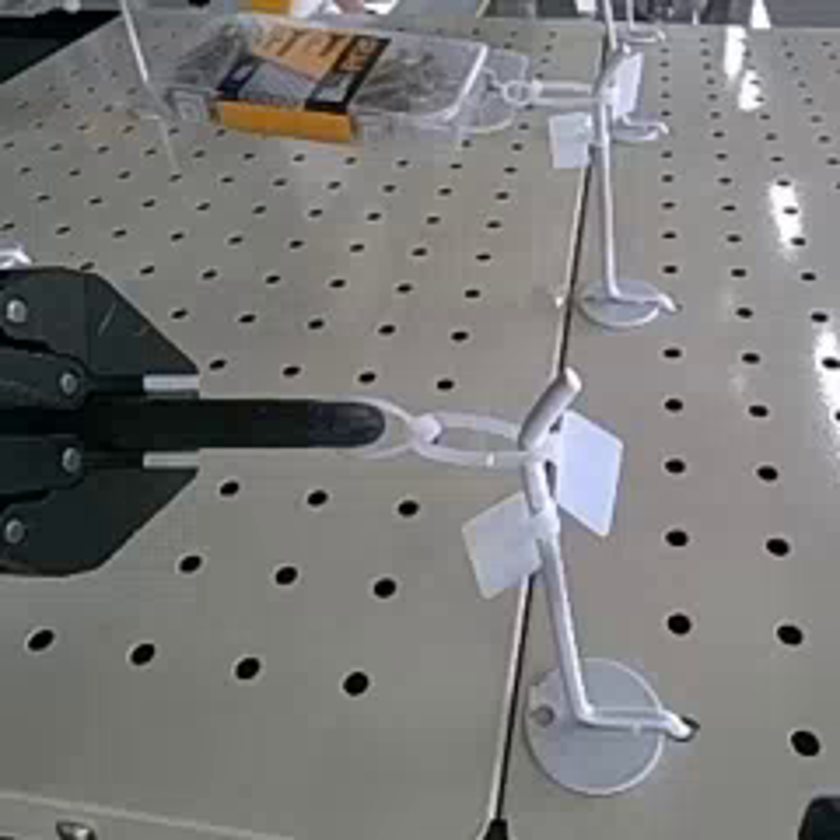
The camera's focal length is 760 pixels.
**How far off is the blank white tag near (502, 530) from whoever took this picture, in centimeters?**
13.5 centimeters

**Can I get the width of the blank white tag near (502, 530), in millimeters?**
12 millimeters

